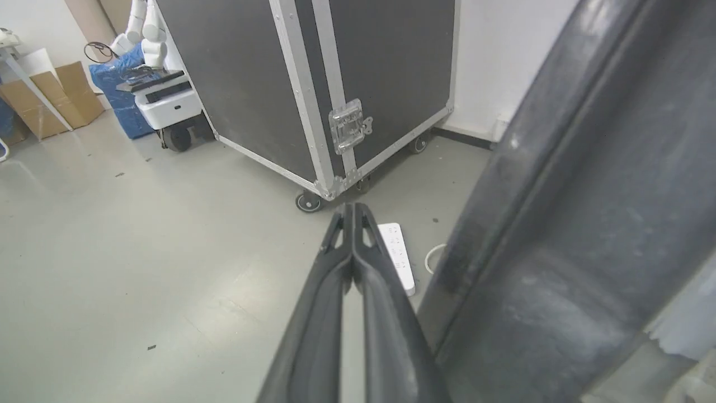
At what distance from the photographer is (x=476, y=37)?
938 millimetres

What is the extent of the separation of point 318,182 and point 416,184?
43.2 cm

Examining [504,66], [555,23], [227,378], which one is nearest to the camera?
[227,378]

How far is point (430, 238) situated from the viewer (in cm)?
84.6

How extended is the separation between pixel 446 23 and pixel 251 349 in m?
1.14

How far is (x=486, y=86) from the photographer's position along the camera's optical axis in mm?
1013

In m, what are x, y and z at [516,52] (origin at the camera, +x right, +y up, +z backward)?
(0.530, 0.470, -0.880)

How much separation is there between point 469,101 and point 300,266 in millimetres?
902

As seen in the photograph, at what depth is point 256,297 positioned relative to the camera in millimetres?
760

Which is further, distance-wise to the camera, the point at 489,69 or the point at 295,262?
the point at 489,69

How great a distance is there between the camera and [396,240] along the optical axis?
2.697 feet

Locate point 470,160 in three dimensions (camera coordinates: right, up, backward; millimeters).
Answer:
(478, 144, -1134)

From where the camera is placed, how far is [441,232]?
33.64 inches

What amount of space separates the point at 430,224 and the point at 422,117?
416 mm

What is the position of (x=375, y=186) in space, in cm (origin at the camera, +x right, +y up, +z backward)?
(8.1, 3.3, -111.5)

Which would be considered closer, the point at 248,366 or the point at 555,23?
the point at 248,366

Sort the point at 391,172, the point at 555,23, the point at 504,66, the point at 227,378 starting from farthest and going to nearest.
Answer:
the point at 391,172, the point at 504,66, the point at 555,23, the point at 227,378

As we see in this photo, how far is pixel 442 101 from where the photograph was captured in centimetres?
109.3

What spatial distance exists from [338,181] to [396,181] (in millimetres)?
350

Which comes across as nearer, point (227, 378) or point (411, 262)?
point (227, 378)

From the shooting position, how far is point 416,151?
1.22 meters

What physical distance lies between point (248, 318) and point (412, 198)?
65.1 cm

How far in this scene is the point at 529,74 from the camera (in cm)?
88.9
